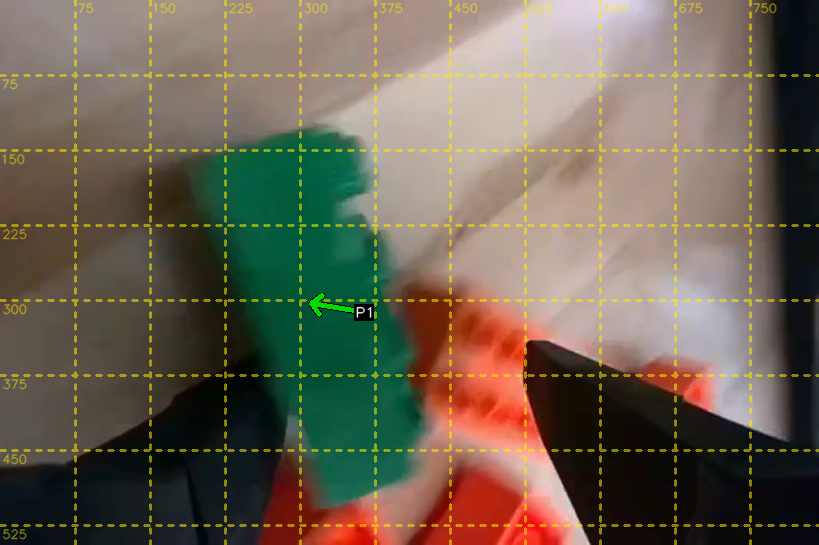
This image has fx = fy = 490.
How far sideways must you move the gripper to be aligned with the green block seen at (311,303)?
0.018 m to the left
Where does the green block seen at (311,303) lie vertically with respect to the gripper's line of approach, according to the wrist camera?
0.023 m up
